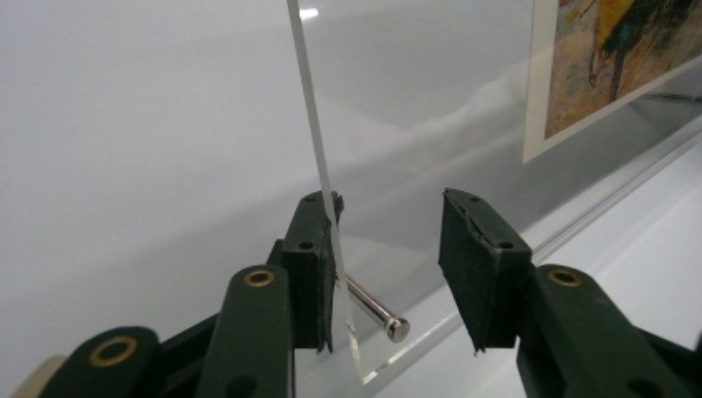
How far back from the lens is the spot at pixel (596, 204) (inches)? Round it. 8 in or so.
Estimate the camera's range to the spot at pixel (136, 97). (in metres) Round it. About 0.19 m from the camera.
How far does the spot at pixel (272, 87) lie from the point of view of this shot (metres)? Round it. Roughly 0.22 m.
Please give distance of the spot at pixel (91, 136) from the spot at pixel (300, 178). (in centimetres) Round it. That's roughly 10 cm.
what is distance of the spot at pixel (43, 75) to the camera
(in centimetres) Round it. That's 19 cm.
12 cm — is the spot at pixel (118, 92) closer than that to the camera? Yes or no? no
